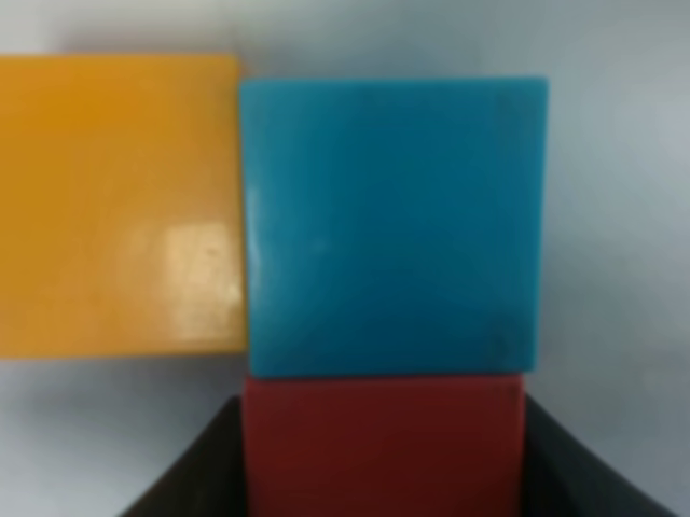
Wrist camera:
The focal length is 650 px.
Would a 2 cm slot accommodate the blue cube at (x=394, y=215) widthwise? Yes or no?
no
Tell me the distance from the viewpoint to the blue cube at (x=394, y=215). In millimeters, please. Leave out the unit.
97
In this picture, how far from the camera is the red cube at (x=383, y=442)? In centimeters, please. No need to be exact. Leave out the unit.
10
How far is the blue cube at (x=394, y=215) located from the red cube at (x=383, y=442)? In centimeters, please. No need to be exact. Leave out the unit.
4
